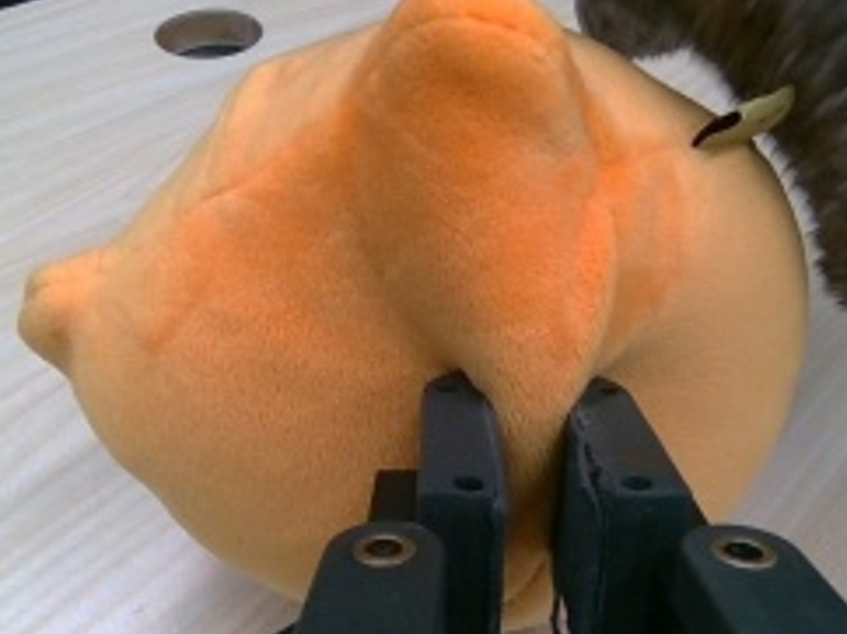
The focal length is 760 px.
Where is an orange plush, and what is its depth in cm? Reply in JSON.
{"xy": [446, 204], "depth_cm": 9.1}
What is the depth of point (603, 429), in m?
0.09
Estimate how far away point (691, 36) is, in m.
0.14
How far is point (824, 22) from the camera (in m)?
0.13
